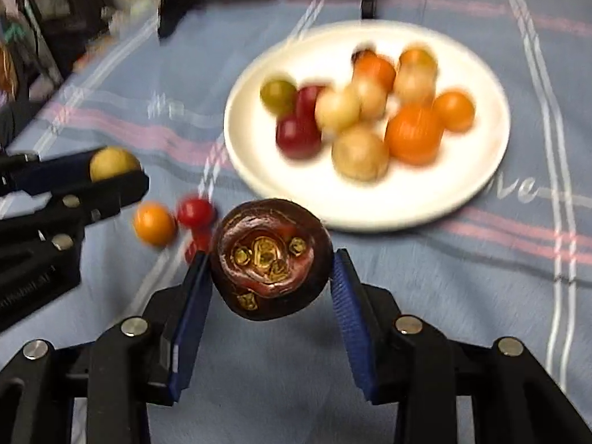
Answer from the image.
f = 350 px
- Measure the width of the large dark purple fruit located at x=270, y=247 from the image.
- 3.9 centimeters
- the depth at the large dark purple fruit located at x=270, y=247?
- 11.1 centimeters
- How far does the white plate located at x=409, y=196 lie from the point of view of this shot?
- 25.3 centimeters
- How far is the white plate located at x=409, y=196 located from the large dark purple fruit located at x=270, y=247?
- 17.7 centimeters
